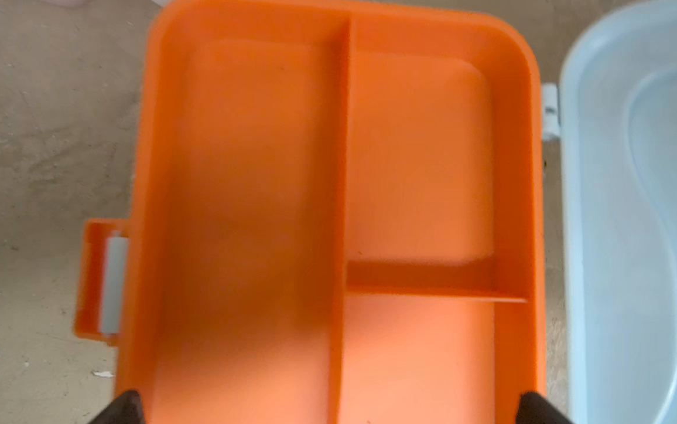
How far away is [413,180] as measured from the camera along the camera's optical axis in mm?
177

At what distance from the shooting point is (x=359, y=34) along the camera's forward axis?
0.167 m

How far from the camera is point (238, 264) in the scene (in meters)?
0.165

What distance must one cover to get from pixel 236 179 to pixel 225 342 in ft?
0.207

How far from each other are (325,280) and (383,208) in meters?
0.039

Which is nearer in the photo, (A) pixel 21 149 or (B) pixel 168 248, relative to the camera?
(B) pixel 168 248

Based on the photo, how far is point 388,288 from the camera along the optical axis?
6.40 inches

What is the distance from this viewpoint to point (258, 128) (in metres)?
0.168

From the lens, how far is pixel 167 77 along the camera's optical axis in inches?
5.93

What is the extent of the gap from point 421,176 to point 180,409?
0.135 meters

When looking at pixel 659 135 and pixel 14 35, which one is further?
pixel 14 35

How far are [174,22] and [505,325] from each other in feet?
0.585

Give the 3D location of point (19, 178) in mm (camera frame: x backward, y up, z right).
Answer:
(-255, 21, -212)

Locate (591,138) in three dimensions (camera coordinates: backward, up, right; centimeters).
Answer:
(-16.9, 2.9, 10.7)

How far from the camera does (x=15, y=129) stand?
0.257 m

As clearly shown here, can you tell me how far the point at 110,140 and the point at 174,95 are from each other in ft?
0.460

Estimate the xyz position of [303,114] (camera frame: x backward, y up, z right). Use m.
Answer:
(-0.171, 0.041, -0.016)

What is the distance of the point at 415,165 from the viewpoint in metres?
0.177

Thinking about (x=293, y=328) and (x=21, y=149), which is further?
(x=21, y=149)

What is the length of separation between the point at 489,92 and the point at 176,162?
143 millimetres

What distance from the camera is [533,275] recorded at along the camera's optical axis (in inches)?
6.34
